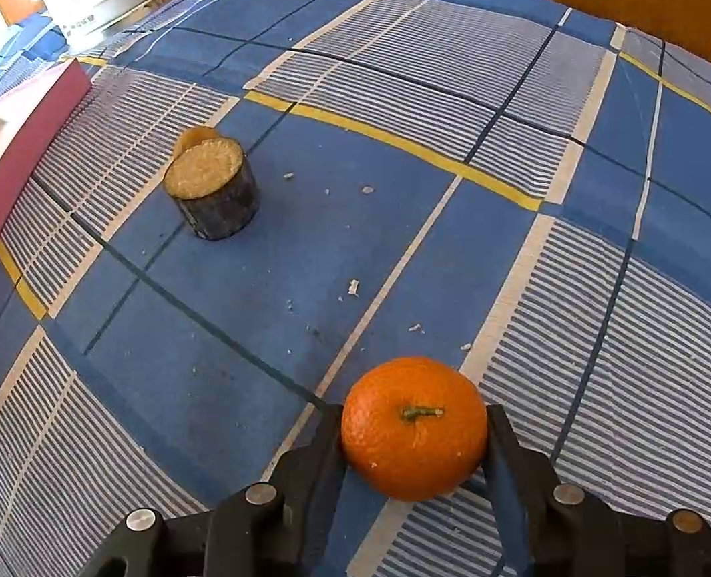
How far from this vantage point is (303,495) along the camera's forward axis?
3.00 inches

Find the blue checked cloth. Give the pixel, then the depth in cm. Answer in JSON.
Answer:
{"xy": [623, 241], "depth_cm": 13.7}

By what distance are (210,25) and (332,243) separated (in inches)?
9.22

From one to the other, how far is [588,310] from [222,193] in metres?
0.138

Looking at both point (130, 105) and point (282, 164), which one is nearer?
point (282, 164)

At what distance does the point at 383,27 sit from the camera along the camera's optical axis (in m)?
0.222

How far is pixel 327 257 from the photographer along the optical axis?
0.492 ft

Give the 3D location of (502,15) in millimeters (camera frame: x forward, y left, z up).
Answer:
(217, -90, 186)

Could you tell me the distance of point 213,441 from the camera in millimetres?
124

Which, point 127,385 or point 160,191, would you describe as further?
point 160,191

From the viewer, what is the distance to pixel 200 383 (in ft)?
0.439

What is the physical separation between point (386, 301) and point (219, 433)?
7.2 centimetres

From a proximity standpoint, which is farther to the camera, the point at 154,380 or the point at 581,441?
the point at 154,380

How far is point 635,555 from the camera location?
0.171 feet

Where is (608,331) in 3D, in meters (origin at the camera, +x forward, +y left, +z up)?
(0.123, -0.088, -0.015)

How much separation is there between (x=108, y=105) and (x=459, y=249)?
24.9 cm

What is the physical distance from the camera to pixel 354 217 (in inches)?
6.17

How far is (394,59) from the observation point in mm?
203
